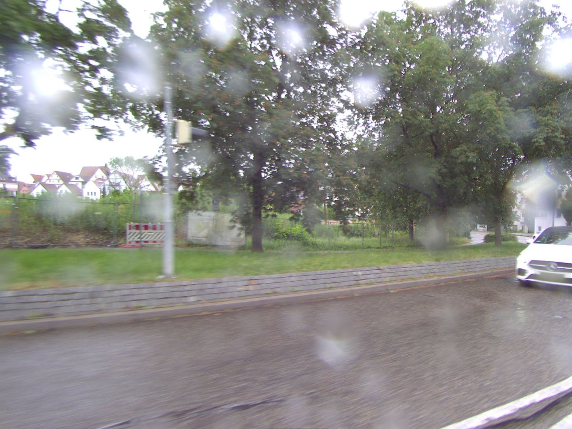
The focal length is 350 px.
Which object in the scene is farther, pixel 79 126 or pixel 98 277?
pixel 79 126

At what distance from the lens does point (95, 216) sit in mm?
17481

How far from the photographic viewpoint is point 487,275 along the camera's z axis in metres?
10.1

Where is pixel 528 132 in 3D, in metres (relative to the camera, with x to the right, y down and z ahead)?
(8.64, -2.79, 12.17)

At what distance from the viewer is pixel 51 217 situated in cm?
1579

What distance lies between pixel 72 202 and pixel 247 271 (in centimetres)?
1445

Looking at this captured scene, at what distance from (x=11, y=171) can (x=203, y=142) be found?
381 centimetres

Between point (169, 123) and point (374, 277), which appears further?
point (374, 277)

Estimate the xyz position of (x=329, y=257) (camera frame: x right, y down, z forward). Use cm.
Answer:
(110, 106, 895)

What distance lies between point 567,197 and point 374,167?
4787 centimetres

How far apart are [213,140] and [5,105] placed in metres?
4.34

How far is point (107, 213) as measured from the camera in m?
17.8

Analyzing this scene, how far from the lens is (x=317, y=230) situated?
37.8 m

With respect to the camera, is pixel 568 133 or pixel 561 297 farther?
pixel 568 133

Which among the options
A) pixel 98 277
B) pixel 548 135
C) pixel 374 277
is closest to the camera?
pixel 98 277

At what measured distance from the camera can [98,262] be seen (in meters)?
6.84

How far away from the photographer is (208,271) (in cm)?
694

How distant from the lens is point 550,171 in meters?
20.4

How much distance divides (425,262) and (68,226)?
51.5 feet

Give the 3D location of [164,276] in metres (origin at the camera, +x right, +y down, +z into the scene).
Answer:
(-2.10, 1.04, 6.21)

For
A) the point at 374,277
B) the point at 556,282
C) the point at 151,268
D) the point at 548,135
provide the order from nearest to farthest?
the point at 151,268, the point at 374,277, the point at 556,282, the point at 548,135

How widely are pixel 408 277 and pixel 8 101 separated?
29.1 ft

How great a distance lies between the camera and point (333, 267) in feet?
26.0
